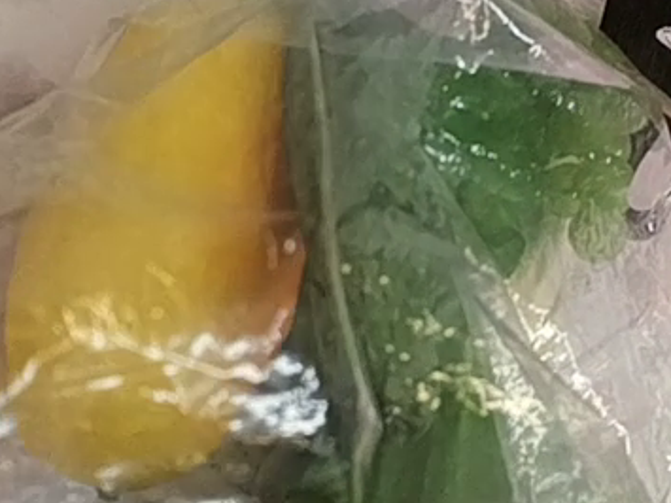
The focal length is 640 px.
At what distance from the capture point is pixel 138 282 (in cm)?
10.0

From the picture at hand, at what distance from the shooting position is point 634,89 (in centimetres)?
15.7

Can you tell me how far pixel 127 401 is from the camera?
0.328 ft

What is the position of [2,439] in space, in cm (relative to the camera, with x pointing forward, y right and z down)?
(12.7, -7.5, 4.3)

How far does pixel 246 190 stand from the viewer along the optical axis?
0.109 meters

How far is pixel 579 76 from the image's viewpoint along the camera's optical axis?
0.465 feet

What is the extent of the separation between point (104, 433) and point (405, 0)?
0.328 feet

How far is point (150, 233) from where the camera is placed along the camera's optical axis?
0.335 ft

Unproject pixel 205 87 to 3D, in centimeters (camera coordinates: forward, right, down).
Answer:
(11.0, -2.4, -2.9)

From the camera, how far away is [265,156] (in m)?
0.111

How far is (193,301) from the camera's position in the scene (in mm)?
103

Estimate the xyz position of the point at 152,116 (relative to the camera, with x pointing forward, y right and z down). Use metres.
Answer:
(0.107, -0.032, -0.023)

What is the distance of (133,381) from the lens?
10.0 centimetres
